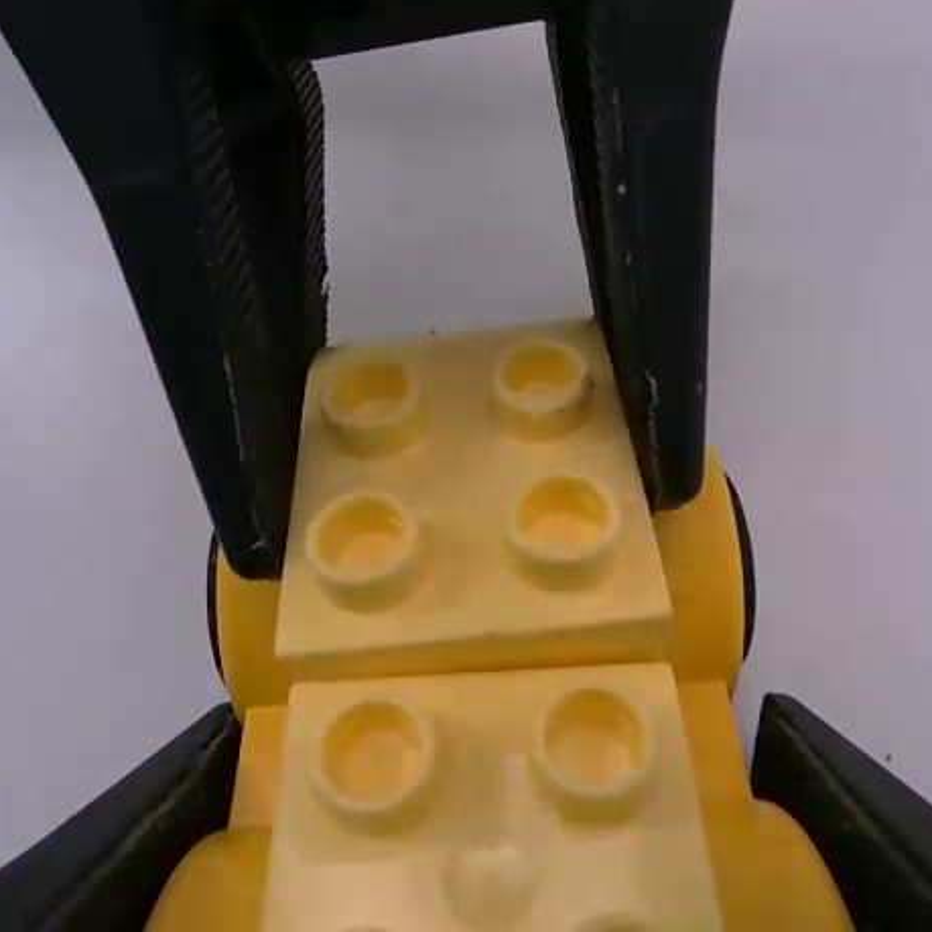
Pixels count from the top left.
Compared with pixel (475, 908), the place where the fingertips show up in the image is higher.
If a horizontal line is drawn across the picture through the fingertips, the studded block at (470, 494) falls above it.
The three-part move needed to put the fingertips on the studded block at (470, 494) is 0.3cm to the left, 3.9cm up and 1.0cm back.
